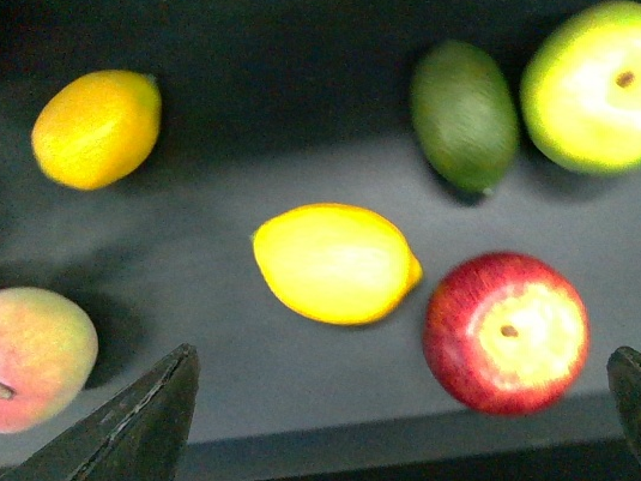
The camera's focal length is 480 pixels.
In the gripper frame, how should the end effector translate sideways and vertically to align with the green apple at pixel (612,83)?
Right by 110 millimeters, then up by 29 millimeters.

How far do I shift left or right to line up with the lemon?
Left by 22 millimeters.

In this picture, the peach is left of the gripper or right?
Left.

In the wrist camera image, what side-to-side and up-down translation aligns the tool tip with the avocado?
Right by 44 millimeters, then up by 10 millimeters.

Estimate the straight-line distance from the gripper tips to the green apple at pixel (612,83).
About 195 millimeters.

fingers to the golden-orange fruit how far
About 256 millimeters.

